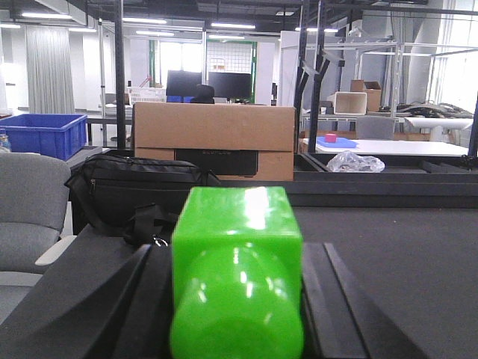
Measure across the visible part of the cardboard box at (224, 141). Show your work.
Actual size ≈ 44.5 cm
Opposite edges: (135, 139), (293, 143)
Size in the image = √((293 - 135)² + (143 - 139)²) = 158 px
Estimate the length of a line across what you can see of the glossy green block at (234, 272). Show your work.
Actual size ≈ 2.9 cm
Opposite edges: (173, 272), (300, 272)
Size in the image = 300 - 173 = 127 px
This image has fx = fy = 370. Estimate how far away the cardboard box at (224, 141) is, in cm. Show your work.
Depth = focal length × actual size / size in the image = 370 × 44.5 / 158 = 104.2 cm
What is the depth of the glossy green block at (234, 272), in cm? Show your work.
Depth = focal length × actual size / size in the image = 370 × 2.9 / 127 = 8.4 cm
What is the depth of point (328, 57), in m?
1.835
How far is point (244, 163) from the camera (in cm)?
106.0
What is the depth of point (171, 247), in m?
0.095
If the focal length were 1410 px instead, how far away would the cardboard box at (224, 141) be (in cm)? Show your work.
Depth = focal length × actual size / size in the image = 1410 × 44.5 / 158 = 397.1 cm
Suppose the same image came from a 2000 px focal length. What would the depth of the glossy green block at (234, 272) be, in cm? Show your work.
Depth = focal length × actual size / size in the image = 2000 × 2.9 / 127 = 45.7 cm
